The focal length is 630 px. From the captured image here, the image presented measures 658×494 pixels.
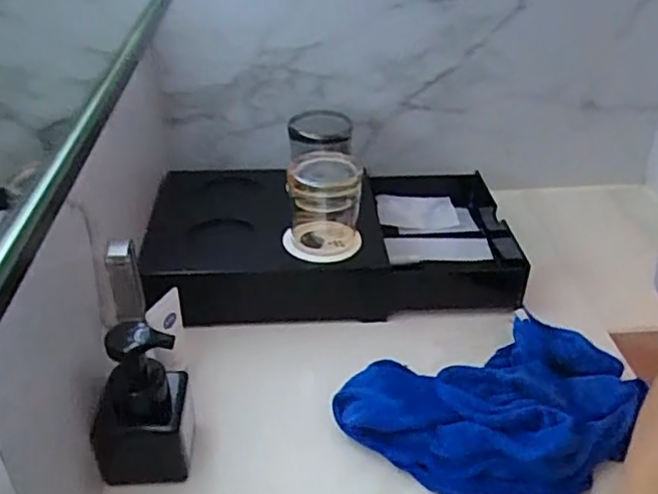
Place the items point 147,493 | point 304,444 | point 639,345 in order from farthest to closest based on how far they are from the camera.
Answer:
point 639,345
point 304,444
point 147,493

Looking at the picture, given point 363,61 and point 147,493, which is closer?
point 147,493

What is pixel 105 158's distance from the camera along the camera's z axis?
2.623 ft

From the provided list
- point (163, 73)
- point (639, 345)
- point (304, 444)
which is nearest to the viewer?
point (304, 444)

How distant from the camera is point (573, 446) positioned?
515 millimetres

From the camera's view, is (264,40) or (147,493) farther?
(264,40)

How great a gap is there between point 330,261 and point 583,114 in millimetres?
463

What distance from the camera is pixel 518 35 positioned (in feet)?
2.659

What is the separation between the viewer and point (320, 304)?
678 mm

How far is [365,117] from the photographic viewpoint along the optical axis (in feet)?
2.769

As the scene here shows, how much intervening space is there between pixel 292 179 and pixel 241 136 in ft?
0.784

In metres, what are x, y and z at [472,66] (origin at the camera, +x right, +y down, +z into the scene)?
(0.187, -0.236, 0.823)

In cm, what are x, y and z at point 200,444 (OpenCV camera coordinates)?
(-11.3, 17.3, 55.0)

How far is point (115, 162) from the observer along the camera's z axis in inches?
31.77

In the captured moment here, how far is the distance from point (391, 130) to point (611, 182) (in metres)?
0.345

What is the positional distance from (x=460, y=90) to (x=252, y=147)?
0.953 feet

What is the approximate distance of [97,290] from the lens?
0.512 meters

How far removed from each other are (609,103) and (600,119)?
0.024 m

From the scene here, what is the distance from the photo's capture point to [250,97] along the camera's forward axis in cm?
83.6

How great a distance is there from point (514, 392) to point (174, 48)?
60.4 centimetres

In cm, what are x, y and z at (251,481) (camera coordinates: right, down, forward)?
(-6.5, 19.7, 52.6)

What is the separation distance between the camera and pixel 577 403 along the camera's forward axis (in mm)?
564

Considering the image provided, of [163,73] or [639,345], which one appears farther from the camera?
[163,73]
